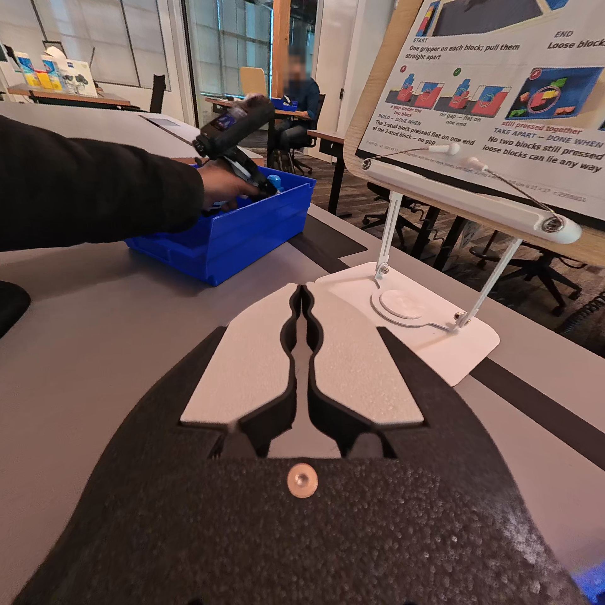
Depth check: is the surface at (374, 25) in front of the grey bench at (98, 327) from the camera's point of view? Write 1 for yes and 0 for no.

0

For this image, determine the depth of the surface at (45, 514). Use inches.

~6.1 in

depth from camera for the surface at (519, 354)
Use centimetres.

~32.1 cm

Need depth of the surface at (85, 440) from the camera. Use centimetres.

~19.0 cm

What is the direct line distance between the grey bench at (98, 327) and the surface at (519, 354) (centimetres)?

~50.0 cm

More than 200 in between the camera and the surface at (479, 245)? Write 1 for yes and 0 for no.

0

